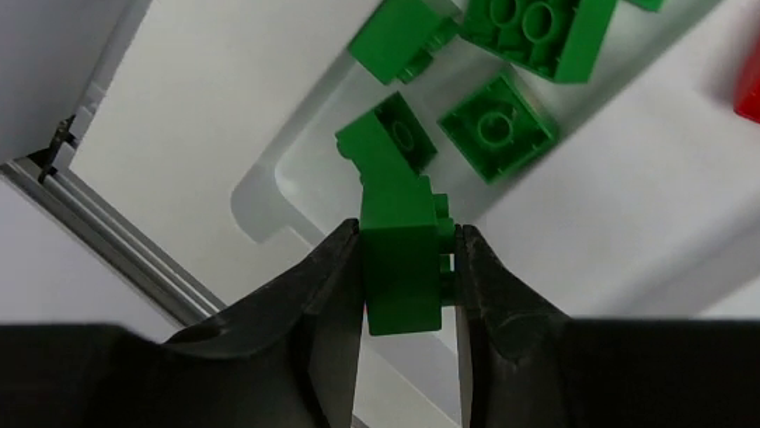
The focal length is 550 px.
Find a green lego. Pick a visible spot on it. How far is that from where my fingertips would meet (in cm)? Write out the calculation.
Where the fingertips would meet: at (411, 235), depth ≈ 14.9 cm
Green lego: at (499, 129), depth ≈ 20.5 cm
Ahead = object depth - fingertip depth = 20.5 - 14.9 = 5.6 cm
Right of the fingertips ≈ 3.1 cm
Down from the fingertips ≈ -3.3 cm
Total distance = √(ahead² + right² + down²) = √(5.6² + 3.1² + (-3.3)²) = 7.2 cm
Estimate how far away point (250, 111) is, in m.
0.26
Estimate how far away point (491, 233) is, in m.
0.24
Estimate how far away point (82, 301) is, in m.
0.33
